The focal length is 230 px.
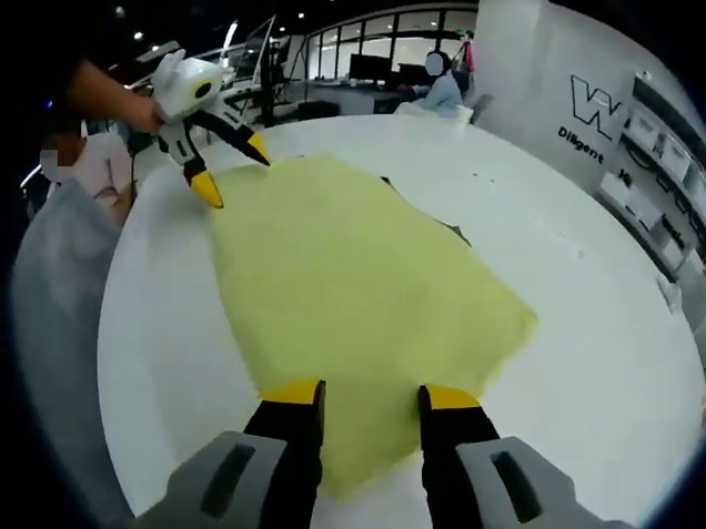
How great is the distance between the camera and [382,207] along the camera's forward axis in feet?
0.813

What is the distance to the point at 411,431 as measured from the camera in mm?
104

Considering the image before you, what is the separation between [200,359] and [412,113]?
214.6 cm

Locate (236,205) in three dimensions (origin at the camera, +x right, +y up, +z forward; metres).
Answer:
(-0.138, 0.071, 0.249)

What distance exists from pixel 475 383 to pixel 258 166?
0.376 m

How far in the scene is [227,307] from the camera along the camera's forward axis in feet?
0.520

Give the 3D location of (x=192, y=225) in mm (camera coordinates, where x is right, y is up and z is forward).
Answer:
(-192, 48, 231)

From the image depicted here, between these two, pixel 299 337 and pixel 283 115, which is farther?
pixel 283 115

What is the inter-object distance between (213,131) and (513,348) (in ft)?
1.265

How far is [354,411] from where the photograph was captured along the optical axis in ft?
0.373

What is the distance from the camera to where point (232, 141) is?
24.3 centimetres

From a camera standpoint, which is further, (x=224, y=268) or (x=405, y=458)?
(x=224, y=268)

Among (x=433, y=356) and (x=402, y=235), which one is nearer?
(x=433, y=356)

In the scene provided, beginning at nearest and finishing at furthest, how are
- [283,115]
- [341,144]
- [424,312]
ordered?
[424,312]
[341,144]
[283,115]

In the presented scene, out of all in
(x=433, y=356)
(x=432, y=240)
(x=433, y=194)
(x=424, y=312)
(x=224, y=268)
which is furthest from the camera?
(x=433, y=194)

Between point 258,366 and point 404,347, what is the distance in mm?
95

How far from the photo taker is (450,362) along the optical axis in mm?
131

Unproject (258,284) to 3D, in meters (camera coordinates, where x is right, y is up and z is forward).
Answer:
(-0.075, -0.015, 0.175)

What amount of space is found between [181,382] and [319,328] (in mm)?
110

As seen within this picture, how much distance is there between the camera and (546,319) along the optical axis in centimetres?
15.6

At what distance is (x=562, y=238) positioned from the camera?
0.250m

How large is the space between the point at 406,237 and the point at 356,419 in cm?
16.0

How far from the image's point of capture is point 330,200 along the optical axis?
25.5 centimetres
